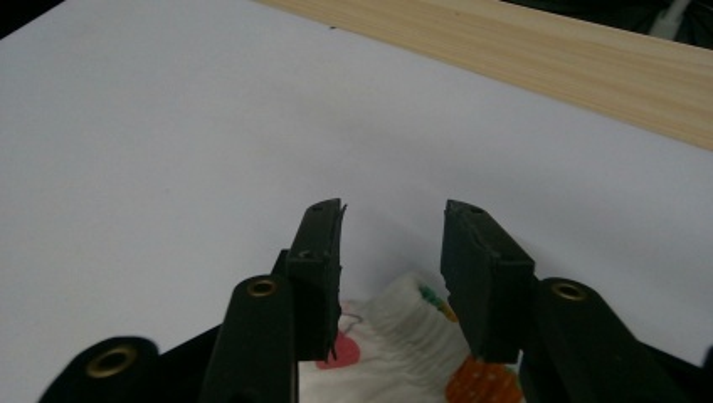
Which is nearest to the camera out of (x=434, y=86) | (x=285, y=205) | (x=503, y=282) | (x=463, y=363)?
(x=503, y=282)

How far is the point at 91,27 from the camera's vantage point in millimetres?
245

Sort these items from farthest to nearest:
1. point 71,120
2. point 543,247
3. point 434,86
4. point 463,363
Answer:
point 71,120
point 434,86
point 543,247
point 463,363

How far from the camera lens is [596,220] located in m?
0.13

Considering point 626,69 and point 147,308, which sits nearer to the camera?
point 147,308

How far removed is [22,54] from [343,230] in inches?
10.09

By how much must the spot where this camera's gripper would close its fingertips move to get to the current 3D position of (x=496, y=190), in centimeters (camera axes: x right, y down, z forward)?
(4.6, -1.1, 3.0)

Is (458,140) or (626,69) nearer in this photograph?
(458,140)

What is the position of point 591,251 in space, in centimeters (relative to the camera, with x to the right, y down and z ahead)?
(8.1, 1.7, 12.5)

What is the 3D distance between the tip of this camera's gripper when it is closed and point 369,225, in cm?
2.9

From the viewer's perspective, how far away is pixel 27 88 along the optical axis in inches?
8.55

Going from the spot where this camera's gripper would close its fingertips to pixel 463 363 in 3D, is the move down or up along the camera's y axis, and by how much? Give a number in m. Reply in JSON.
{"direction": "down", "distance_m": 0.036}

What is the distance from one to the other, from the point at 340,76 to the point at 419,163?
0.227 ft

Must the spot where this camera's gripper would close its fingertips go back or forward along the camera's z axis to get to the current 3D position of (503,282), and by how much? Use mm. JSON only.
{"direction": "back", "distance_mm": 46}

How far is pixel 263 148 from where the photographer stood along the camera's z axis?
0.17 m

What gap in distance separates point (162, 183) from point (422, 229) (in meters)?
0.12

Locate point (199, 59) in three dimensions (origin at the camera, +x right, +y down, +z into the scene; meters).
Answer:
(-0.091, -0.083, 0.212)

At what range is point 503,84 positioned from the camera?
0.17 metres

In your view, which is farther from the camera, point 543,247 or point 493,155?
point 493,155

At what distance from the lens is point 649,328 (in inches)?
4.34

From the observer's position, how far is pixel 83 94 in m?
0.21

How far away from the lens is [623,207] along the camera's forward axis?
132 mm

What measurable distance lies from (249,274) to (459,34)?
0.19 meters

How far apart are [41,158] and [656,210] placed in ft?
0.90

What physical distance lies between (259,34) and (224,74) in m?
0.04

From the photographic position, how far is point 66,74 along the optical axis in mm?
219

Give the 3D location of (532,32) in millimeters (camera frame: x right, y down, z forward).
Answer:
(108, -103, 222)
